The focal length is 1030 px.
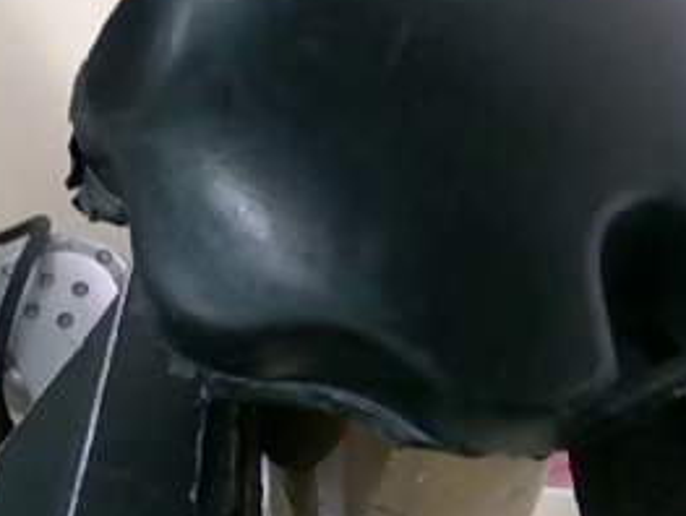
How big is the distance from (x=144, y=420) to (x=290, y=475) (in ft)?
0.07

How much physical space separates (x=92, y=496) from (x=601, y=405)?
3.1 centimetres

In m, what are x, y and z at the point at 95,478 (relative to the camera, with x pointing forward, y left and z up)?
(0.064, 0.016, -0.014)

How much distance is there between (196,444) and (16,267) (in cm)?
28.9

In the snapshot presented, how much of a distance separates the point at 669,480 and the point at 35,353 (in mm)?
291

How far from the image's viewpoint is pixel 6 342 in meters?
0.34

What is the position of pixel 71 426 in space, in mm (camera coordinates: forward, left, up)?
(68, 18, -11)

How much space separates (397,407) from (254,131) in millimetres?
17

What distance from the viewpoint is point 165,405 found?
69 millimetres

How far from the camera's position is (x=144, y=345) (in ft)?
0.24

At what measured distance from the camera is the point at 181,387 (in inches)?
2.78

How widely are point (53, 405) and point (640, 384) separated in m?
0.04

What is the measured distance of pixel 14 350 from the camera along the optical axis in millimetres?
334

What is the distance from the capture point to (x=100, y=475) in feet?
0.21

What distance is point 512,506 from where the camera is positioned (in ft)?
0.29

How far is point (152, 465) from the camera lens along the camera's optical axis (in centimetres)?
6.5

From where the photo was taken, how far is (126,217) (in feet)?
0.20

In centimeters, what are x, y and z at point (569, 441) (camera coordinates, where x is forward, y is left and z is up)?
(5.9, -1.3, -1.0)
